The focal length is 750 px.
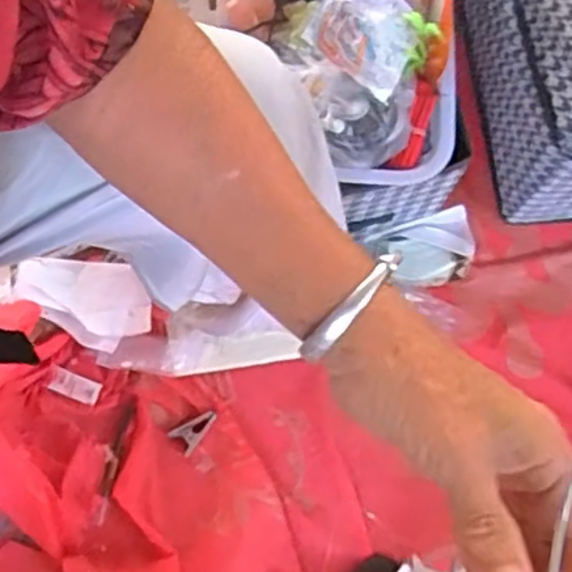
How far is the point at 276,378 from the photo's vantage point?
0.795 meters

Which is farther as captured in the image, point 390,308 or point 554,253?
point 554,253

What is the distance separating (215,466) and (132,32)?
1.799ft

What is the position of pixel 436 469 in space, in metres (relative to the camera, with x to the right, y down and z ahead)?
(0.054, 0.066, 0.291)

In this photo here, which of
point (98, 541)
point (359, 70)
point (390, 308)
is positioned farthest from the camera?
point (98, 541)

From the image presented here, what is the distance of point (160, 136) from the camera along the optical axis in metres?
0.322

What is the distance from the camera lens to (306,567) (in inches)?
29.62

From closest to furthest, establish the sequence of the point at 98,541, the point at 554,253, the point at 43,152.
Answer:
the point at 43,152 → the point at 98,541 → the point at 554,253

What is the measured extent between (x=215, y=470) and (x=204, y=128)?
1.719ft

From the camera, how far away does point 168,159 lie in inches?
12.90

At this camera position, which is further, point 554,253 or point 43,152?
point 554,253

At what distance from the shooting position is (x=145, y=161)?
33.3 centimetres

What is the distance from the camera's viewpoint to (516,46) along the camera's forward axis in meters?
0.752

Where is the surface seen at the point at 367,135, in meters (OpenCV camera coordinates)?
(0.065, -0.123, 0.612)

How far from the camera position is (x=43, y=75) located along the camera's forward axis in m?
0.291

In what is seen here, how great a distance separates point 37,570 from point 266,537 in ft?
0.721

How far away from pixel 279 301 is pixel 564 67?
0.468 meters

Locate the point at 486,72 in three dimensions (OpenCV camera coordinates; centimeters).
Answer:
(22.7, -24.4, 86.2)

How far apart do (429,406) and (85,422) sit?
1.787 ft

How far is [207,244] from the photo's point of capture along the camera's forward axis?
34.3 cm

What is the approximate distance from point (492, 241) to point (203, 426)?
37.7 cm

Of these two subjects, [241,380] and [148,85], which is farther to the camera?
[241,380]

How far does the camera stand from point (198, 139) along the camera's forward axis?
1.041 ft
